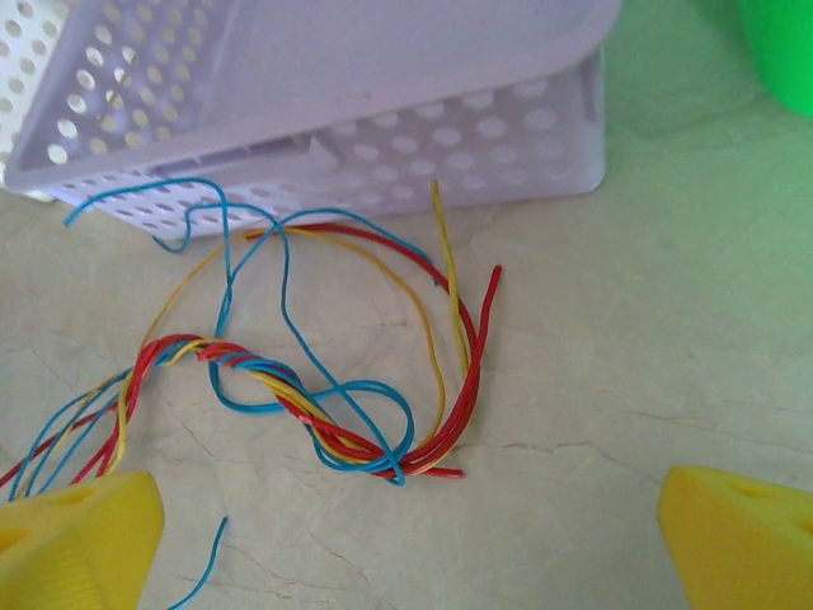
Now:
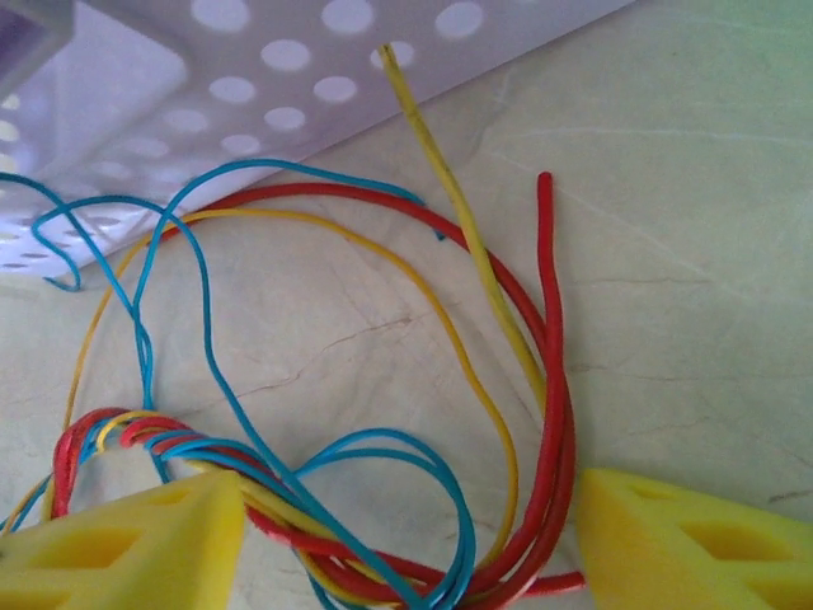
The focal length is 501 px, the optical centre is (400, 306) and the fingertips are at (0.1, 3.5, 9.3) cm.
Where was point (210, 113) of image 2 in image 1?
[333, 185]
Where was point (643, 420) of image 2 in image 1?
[513, 399]
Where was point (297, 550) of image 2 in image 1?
[313, 428]
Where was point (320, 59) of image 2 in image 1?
[401, 178]
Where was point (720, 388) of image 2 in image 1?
[551, 390]
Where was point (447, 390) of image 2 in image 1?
[417, 366]
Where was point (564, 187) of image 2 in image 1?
[507, 275]
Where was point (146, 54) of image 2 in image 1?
[321, 157]
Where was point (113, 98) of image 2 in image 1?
[293, 168]
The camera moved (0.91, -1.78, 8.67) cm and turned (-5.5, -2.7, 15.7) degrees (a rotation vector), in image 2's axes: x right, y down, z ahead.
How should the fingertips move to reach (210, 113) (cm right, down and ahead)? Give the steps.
In image 1: (333, 185)
Lens distortion: small
Corrected for the turn = (333, 185) rotated by (5.5, 2.7, -15.7) degrees = (318, 155)
Shift in x = 318 − 210 = 108 px
Pixels from centre = 318 − 400 = -82 px
Depth = (focal length × move right − pixels from centre × move ahead) / shift = (501 × 0.91 − (-82) × 8.67) / 108 = (455.91 − (-710.94)) / 108 = 1166.85 / 108 = 10.8 cm
Right of the camera = (x − centre x) × depth / focal length = (210 − 400) × 10.8 / 501 = -4.1 cm
Down from the camera = (y − centre y) × depth / focal length = (113 − 306) × 10.8 / 501 = -4.2 cm
From the fingertips = (right, down, depth) − fingertips = (-4.1, -4.2, 10.8) − (0.1, 3.5, 9.3) = (-4.2, -7.7, 1.5) cm
Between the fingers? no
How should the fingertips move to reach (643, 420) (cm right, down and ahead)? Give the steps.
In image 1: (513, 399)
Lens distortion: small
Corrected for the turn = (513, 399) rotated by (5.5, 2.7, -15.7) degrees = (551, 314)
Shift in y = 314 − 420 = -106 px
Pixels from centre = 314 − 306 = 8 px
Depth = (focal length × move down − pixels from centre × move ahead) / shift = (501 × (-1.78) − 8 × 8.67) / (-106) = (-891.78 − 69.36) / (-106) = -961.14 / (-106) = 9.1 cm
Right of the camera = (x − centre x) × depth / focal length = (643 − 400) × 9.1 / 501 = 4.4 cm
Down from the camera = (y − centre y) × depth / focal length = (420 − 306) × 9.1 / 501 = 2.1 cm
From the fingertips = (right, down, depth) − fingertips = (4.4, 2.1, 9.1) − (0.1, 3.5, 9.3) = (4.3, -1.4, -0.2) cm
Between the fingers? maybe
